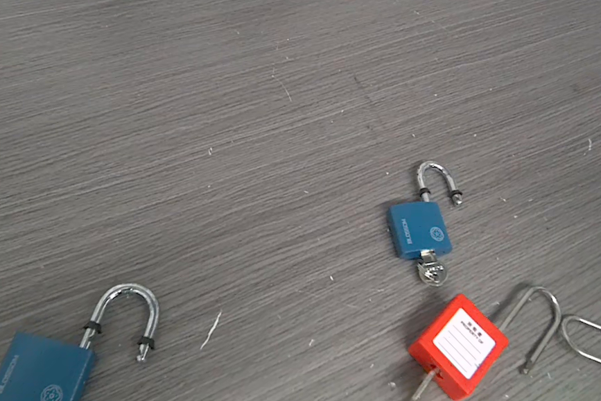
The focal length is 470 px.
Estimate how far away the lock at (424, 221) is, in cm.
33.0
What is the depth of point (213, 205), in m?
0.33
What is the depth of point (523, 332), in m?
0.31
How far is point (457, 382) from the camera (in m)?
0.27
